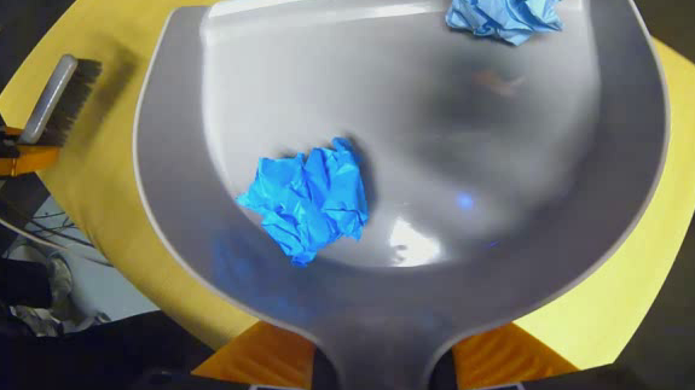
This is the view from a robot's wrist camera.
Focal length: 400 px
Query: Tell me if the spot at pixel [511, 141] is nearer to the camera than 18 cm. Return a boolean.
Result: True
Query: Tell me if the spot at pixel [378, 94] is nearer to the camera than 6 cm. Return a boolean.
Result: False
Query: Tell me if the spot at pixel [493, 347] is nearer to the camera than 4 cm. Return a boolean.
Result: False
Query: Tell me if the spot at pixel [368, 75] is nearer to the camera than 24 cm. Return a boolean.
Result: True
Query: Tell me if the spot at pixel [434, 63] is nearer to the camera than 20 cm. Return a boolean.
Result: True
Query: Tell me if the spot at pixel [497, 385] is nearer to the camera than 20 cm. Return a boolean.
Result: True
